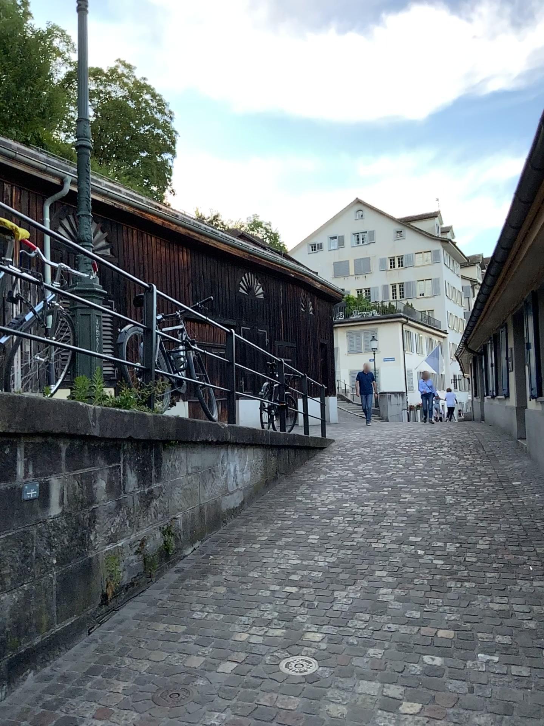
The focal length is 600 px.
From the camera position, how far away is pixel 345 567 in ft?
13.6

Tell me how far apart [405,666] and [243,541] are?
2.18 m

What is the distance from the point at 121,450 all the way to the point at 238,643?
52.8 inches

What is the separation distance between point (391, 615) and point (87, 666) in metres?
1.61

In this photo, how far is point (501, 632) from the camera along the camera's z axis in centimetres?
312

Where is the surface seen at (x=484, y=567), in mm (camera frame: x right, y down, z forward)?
(1428, 1415, 4035)

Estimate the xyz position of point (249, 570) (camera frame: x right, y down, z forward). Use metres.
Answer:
(-0.15, 1.48, 4.16)

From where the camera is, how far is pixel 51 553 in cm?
304

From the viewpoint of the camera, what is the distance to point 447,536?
473cm

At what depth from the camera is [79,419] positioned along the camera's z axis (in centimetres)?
316

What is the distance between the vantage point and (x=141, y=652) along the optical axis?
3.03 m

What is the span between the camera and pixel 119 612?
351cm

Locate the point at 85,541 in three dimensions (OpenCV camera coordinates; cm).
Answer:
(-103, 103, 334)

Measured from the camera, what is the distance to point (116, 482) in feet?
12.2

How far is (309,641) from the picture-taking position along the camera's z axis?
3.10 metres
